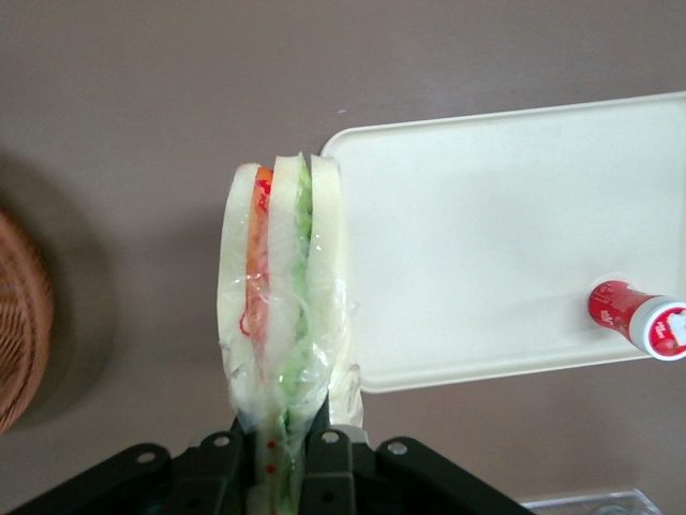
What's farther from the viewpoint: the surface at (419,318) or the sandwich? Answer: surface at (419,318)
